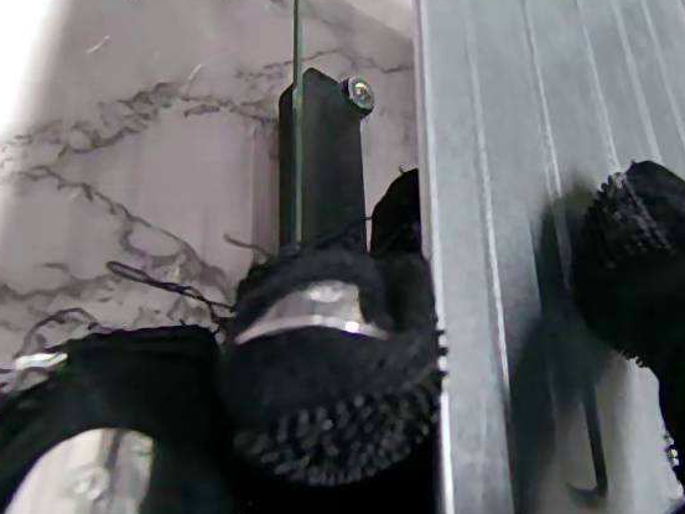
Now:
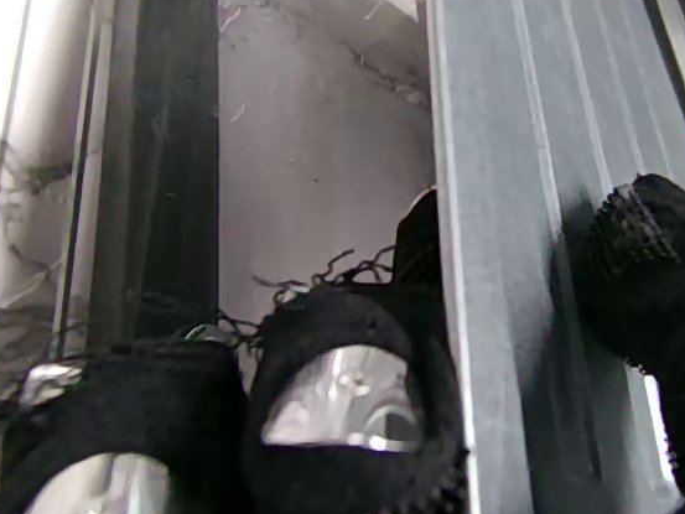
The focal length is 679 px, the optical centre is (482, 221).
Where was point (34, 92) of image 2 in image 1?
[233, 224]
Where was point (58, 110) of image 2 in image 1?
[249, 237]
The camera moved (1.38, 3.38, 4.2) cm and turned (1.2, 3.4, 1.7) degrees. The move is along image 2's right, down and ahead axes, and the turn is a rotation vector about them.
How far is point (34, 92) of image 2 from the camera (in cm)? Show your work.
In image 1: (233, 224)
Lens distortion: small
With the camera's turn undone = (233, 224) rotated by (-1.2, -3.4, -1.7) degrees = (187, 247)
Shift in y = 247 − 92 = 155 px
Pixels from centre = 247 − 221 = 26 px
Depth = (focal length × move down − pixels from centre × move ahead) / shift = (679 × 3.38 − 26 × 4.2) / 155 = (2295.02 − 109.2) / 155 = 2185.82 / 155 = 14.1 cm
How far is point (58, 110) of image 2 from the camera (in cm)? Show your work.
In image 1: (249, 237)
Lens distortion: small
With the camera's turn undone = (249, 237) rotated by (-1.2, -3.4, -1.7) degrees = (204, 259)
Shift in y = 259 − 110 = 149 px
Pixels from centre = 259 − 221 = 38 px
Depth = (focal length × move down − pixels from centre × move ahead) / shift = (679 × 3.38 − 38 × 4.2) / 149 = (2295.02 − 159.6) / 149 = 2135.42 / 149 = 14.3 cm
